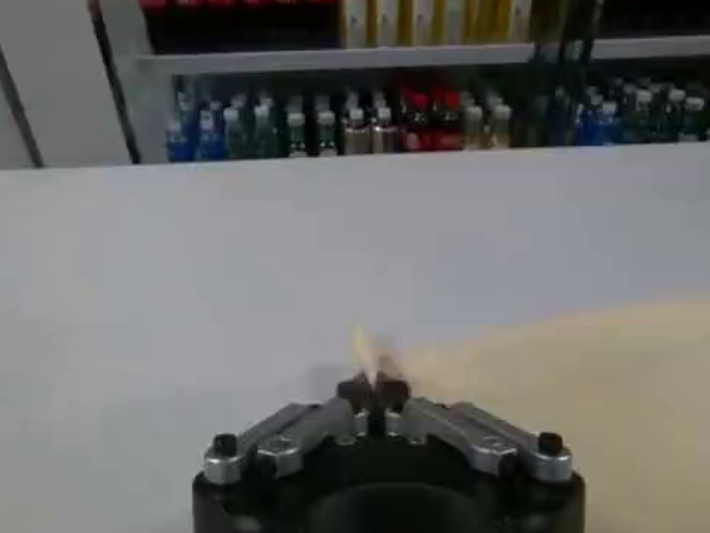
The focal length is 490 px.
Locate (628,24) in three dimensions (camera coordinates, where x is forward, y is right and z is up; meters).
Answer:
(1.123, 0.618, 0.546)

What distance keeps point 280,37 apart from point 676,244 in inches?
38.74

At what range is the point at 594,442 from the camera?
202mm

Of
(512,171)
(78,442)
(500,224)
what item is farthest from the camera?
(512,171)

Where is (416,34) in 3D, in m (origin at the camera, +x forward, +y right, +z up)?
(1.096, 0.135, 0.513)

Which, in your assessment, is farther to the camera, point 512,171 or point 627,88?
point 627,88

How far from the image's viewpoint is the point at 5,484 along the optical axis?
187 mm

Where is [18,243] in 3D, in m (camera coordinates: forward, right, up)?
(0.332, -0.233, 0.016)

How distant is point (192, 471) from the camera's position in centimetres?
19.3

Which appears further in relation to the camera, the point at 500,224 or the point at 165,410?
the point at 500,224

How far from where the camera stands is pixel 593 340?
0.26 m

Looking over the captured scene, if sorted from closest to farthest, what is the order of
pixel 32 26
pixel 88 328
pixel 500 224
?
pixel 88 328 < pixel 500 224 < pixel 32 26

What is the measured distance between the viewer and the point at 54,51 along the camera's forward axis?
1623 millimetres

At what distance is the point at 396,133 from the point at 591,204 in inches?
34.09

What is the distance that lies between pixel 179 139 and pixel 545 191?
1000 millimetres

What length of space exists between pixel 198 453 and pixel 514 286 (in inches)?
7.68

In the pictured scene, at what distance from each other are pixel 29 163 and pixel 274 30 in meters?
1.28

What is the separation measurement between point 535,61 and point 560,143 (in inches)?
7.60

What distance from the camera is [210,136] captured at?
1.16 meters

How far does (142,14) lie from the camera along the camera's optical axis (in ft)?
3.48

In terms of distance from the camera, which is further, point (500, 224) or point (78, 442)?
point (500, 224)

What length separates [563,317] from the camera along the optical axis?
0.882ft

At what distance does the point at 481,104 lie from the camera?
49.73 inches
